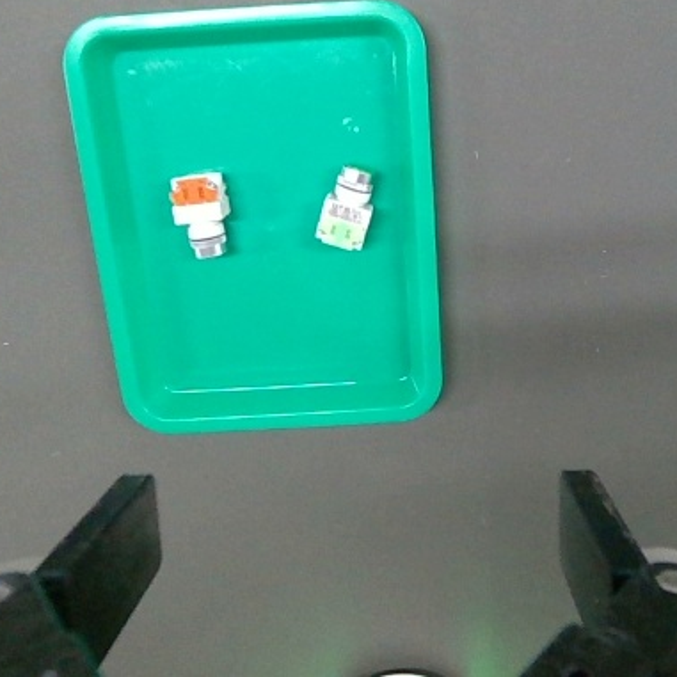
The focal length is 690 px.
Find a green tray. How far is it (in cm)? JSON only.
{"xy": [286, 331], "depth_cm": 58.0}
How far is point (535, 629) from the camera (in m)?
0.663
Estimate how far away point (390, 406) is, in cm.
57.1
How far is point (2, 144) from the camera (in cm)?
53.9
